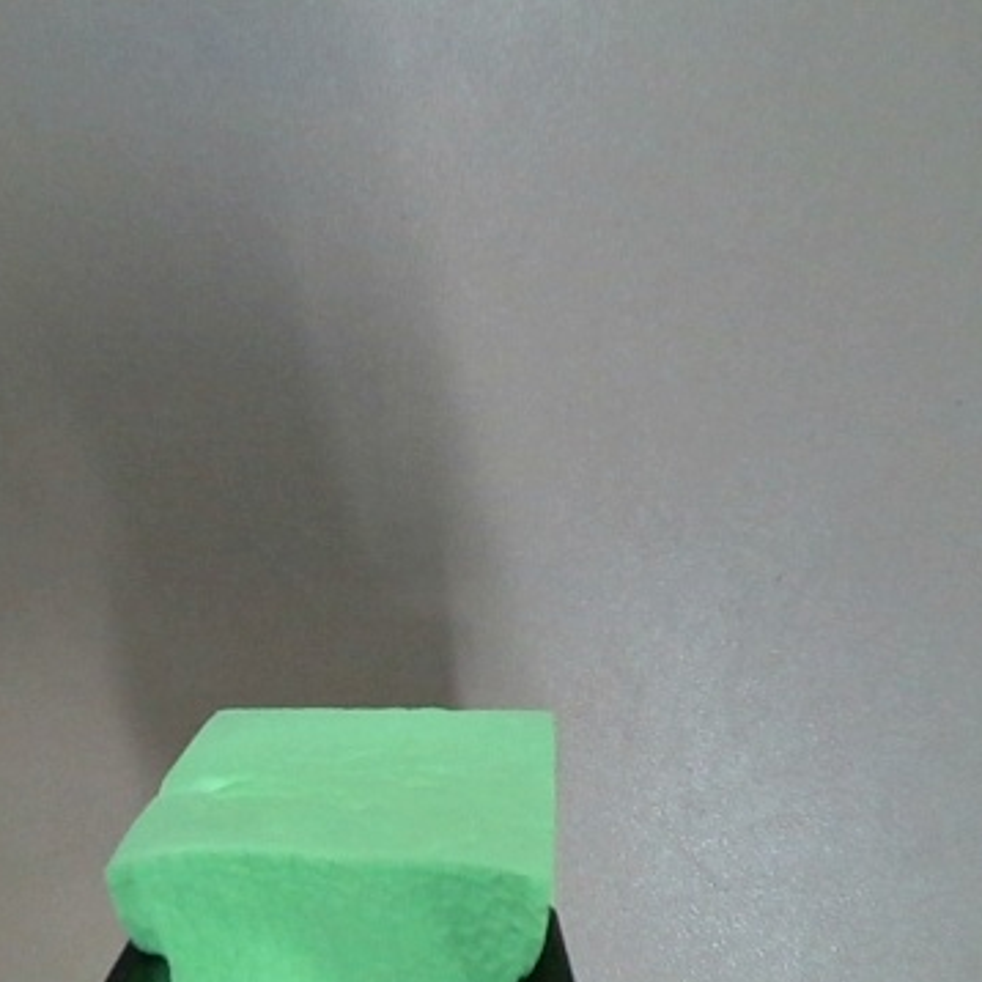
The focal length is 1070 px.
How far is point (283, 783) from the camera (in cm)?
15.4
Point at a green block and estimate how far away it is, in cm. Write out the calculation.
Position in the image: (338, 870)
Opposite edges: (171, 968), (530, 968)
Apparent span = 530 − 171 = 359 px
True span ≈ 4.7 cm
Distance from the camera = focal length × true span / apparent span = 1070 × 4.7 / 359 = 14.0 cm
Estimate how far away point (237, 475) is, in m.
0.25
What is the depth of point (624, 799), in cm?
24.9
